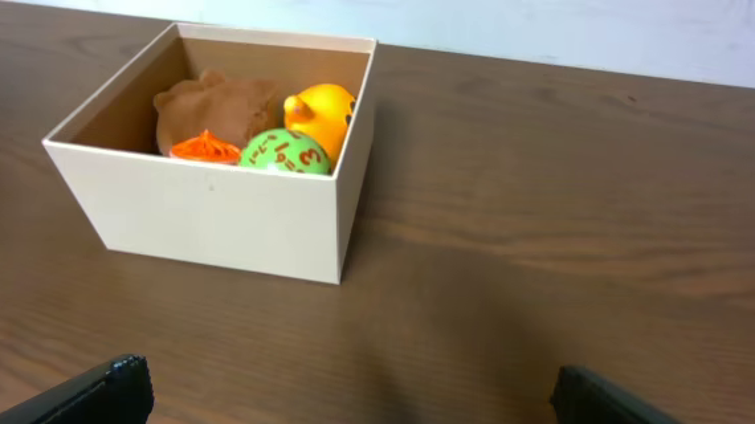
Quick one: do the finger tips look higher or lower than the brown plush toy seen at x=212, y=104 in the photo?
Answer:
lower
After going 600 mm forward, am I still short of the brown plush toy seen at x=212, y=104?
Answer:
no
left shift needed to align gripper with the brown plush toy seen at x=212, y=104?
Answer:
yes
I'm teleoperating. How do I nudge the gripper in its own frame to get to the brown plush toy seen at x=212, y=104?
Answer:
left by 109 mm, up by 26 mm and forward by 278 mm
